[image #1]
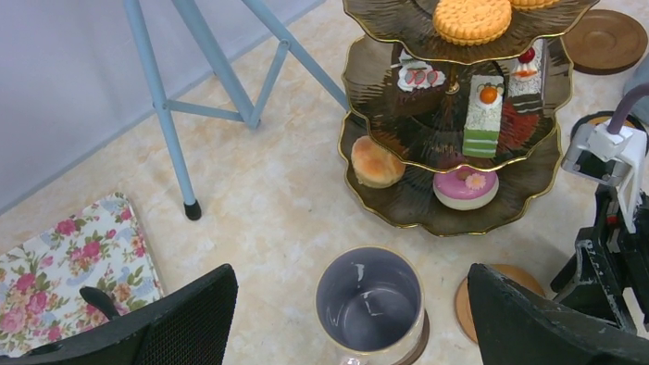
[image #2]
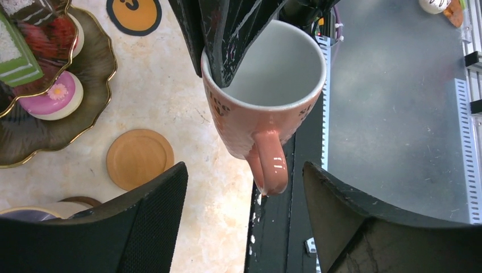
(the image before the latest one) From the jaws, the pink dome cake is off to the right as seen in the photo.
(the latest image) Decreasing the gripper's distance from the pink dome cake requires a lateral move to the left.
